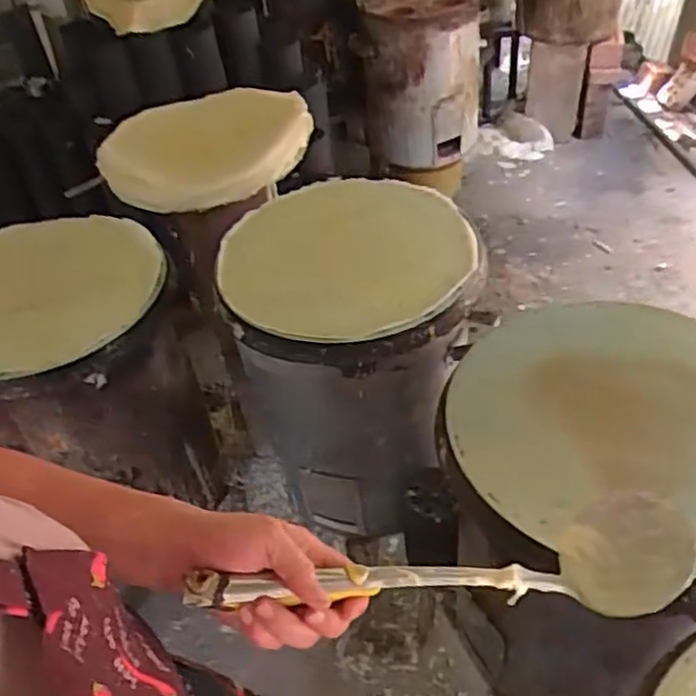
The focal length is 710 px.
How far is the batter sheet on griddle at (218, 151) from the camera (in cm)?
134.8
